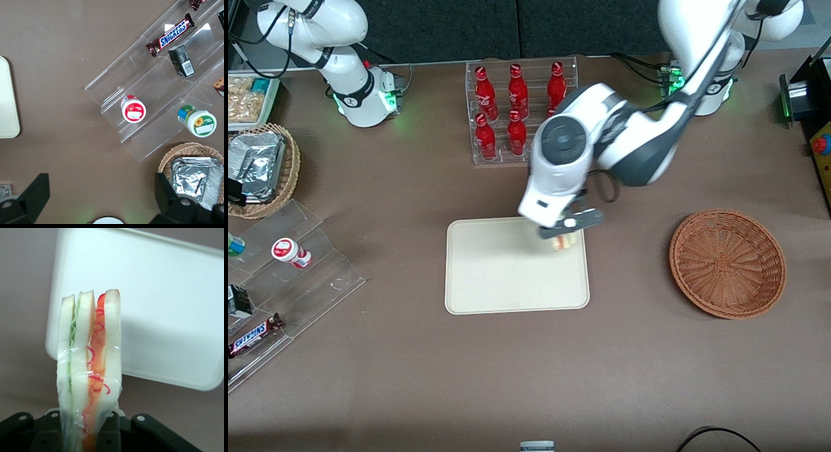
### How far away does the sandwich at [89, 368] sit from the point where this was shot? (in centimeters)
12.2

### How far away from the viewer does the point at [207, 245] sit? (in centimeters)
32.1

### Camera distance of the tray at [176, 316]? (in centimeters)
35.6

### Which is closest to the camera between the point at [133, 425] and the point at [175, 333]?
point at [133, 425]

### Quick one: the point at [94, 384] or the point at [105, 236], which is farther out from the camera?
point at [105, 236]

